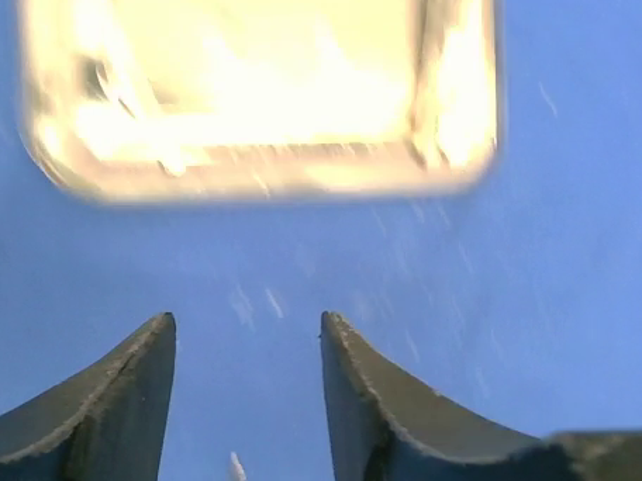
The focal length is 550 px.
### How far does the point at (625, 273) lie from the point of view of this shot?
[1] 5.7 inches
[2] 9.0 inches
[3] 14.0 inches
3

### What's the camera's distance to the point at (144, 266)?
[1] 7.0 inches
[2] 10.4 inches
2

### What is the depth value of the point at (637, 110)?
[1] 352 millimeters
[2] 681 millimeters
1

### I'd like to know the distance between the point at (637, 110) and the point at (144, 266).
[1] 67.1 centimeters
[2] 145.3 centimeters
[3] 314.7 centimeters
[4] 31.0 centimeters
4

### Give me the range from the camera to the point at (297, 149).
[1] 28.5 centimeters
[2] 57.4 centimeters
1

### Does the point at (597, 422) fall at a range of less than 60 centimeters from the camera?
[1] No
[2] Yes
2

